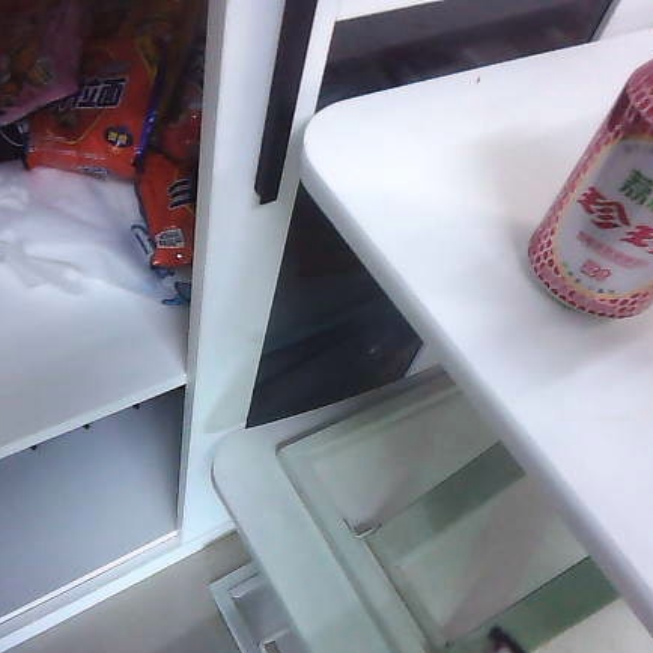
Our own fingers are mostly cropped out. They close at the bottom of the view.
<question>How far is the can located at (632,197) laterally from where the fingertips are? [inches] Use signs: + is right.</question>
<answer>6.1</answer>
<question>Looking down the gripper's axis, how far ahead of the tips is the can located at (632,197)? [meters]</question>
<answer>0.217</answer>
